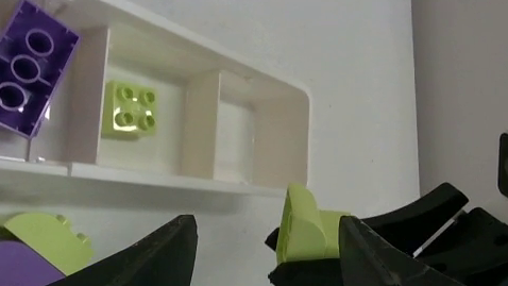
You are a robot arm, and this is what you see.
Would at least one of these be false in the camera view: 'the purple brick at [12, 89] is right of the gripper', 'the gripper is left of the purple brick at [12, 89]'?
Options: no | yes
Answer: yes
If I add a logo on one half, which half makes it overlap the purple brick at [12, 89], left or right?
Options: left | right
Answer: left
